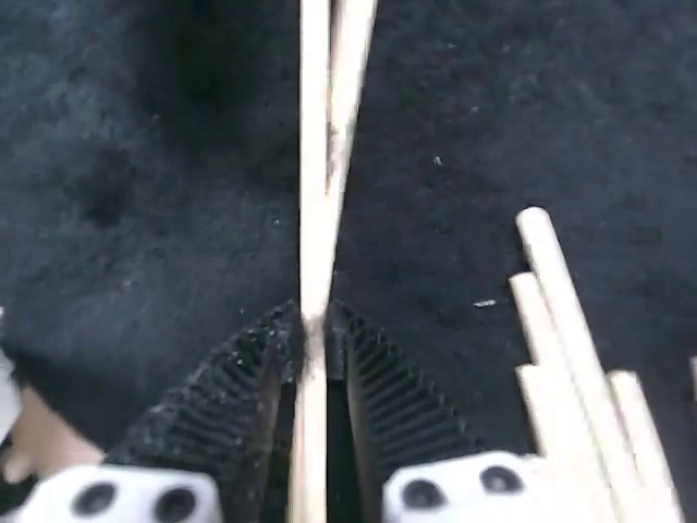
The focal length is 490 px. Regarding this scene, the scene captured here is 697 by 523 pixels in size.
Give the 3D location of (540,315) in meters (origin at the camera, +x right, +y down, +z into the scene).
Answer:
(0.049, 0.015, 0.123)

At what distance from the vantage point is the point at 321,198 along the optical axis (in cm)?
12.5

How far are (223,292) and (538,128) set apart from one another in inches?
3.49

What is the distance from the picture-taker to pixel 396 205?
0.407 ft

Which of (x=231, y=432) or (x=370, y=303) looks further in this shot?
(x=370, y=303)

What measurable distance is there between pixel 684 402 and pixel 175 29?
0.16m

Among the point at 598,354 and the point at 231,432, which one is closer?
the point at 231,432

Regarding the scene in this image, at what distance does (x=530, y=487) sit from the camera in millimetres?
75

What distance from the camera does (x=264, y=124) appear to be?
124mm

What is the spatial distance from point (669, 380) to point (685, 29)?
8.3 centimetres

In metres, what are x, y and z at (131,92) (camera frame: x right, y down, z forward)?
(-0.053, -0.041, 0.126)

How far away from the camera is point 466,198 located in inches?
4.82

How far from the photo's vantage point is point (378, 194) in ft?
0.41

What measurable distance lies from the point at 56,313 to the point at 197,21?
86 mm

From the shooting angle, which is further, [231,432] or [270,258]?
[270,258]

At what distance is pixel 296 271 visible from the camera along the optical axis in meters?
0.13

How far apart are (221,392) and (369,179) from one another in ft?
0.20

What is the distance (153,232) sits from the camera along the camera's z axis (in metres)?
0.13

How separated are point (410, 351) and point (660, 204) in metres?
0.07

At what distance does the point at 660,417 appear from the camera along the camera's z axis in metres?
0.12

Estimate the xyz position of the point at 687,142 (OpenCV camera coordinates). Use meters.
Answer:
(0.080, -0.026, 0.115)
